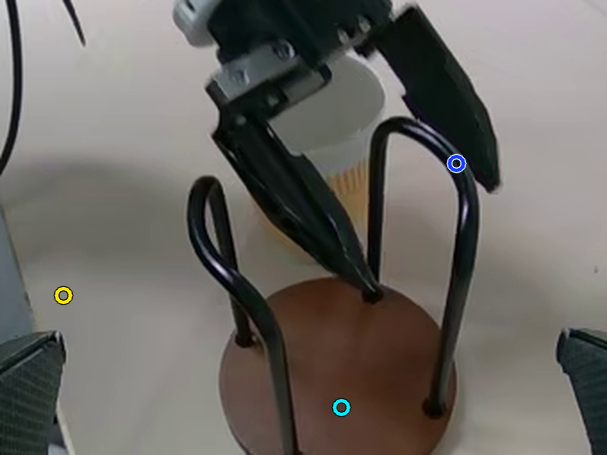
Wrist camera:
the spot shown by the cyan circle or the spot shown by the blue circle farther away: The spot shown by the cyan circle
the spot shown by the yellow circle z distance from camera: 350 mm
